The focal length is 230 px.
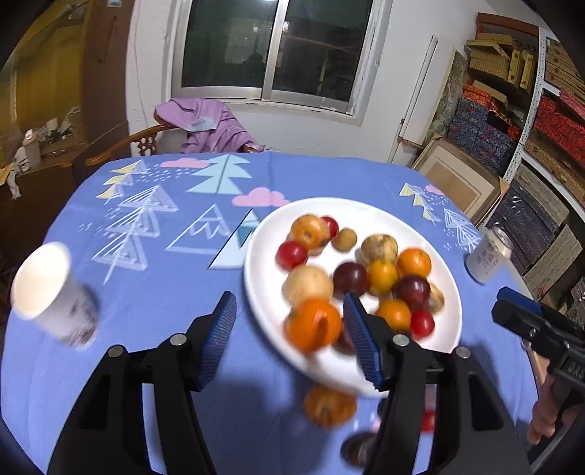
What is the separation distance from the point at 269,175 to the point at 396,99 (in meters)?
1.246

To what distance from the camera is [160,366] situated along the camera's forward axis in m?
0.058

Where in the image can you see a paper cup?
(51, 291)

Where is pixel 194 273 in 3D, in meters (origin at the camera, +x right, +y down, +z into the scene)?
(-0.101, 0.034, 0.224)

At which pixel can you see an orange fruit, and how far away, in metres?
(329,406), 0.126 metres

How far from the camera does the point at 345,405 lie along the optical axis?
125 mm

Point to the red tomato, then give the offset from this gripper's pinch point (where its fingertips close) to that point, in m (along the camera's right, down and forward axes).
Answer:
(290, 255), offset (0.001, -0.020, 0.095)

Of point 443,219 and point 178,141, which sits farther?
point 178,141

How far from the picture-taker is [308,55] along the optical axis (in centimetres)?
96.7

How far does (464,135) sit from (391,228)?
1.419 meters

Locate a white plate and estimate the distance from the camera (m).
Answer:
[369, 211], 0.313 m

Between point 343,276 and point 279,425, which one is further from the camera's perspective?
point 343,276

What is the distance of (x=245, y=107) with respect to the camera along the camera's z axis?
1057 millimetres

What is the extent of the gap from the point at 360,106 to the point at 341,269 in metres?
1.343

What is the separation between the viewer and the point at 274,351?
0.590ft

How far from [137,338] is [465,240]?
1.843 ft

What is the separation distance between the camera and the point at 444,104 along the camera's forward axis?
41.35 inches

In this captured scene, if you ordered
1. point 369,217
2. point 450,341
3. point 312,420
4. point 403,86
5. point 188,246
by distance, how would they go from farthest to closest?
point 403,86 > point 369,217 > point 188,246 > point 450,341 > point 312,420

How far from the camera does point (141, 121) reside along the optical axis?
36.51 inches

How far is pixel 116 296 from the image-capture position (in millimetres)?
180

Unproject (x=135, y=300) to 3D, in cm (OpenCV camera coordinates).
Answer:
(-15.7, 6.0, 18.5)
